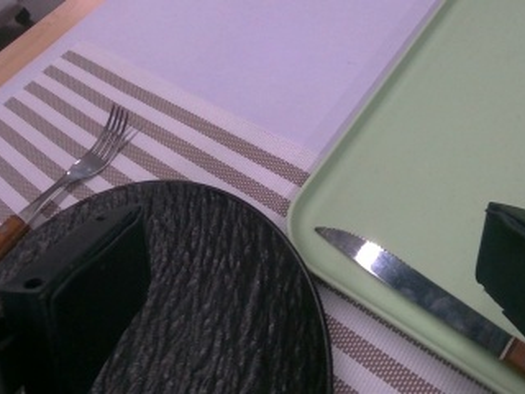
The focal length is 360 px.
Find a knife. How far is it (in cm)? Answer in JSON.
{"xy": [381, 263], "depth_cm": 19.2}
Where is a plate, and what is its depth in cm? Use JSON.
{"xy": [225, 334], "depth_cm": 18.2}
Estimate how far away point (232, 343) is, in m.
0.178
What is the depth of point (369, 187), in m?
0.216
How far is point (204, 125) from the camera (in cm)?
26.6
